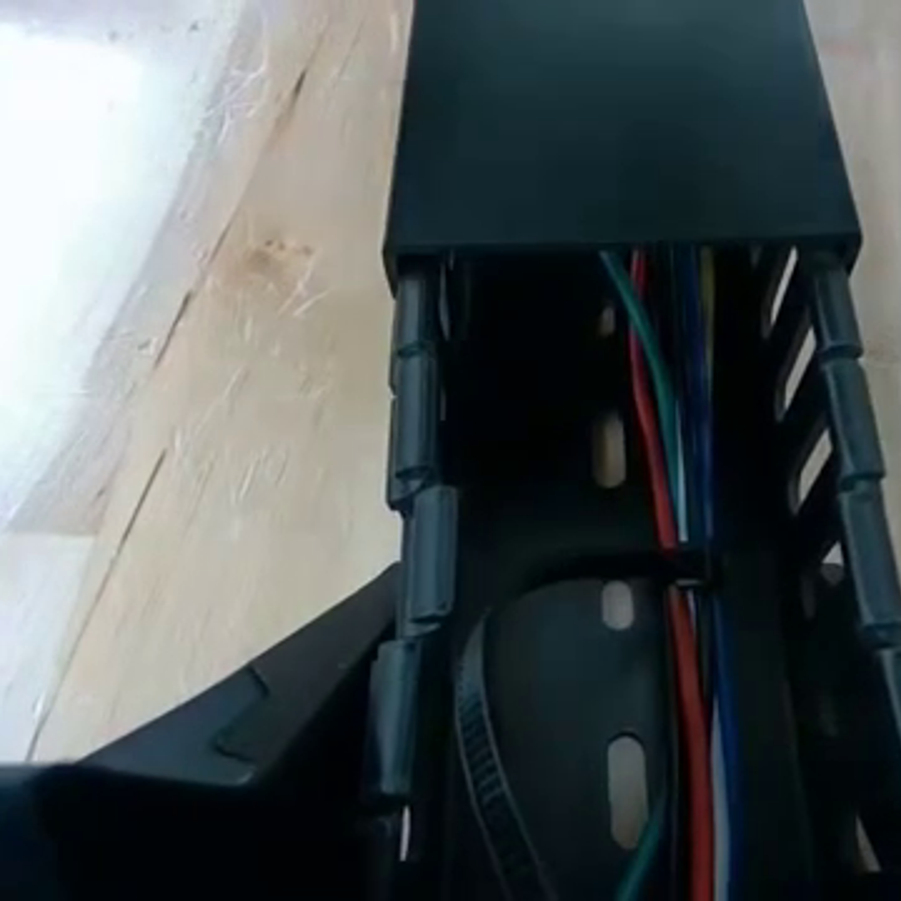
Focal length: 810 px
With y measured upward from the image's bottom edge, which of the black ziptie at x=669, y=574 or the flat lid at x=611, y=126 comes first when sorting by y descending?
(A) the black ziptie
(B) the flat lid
B

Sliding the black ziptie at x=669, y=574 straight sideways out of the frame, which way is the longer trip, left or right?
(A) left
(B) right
A

